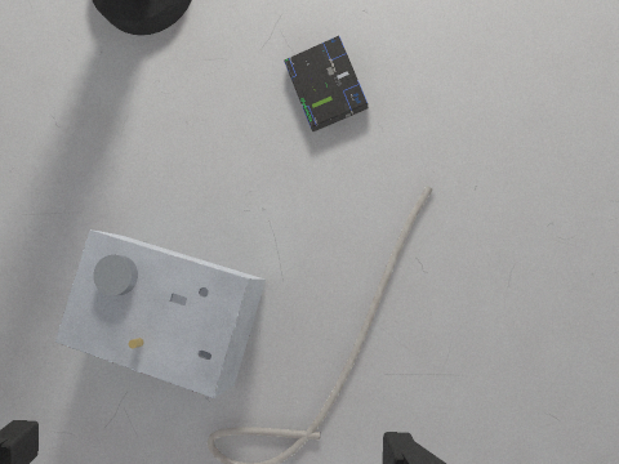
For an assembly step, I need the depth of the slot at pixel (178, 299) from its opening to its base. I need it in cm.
0.3
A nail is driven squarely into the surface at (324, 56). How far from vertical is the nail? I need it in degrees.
0
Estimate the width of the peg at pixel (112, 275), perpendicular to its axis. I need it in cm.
2.9
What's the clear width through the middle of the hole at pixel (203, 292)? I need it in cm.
0.7
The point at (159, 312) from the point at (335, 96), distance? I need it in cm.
21.0
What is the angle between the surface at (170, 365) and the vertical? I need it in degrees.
90
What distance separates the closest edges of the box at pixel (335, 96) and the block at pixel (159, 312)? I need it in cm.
12.3
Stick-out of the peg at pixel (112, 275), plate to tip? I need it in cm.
1.1
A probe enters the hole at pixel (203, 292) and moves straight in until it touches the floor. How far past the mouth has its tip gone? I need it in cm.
0.4
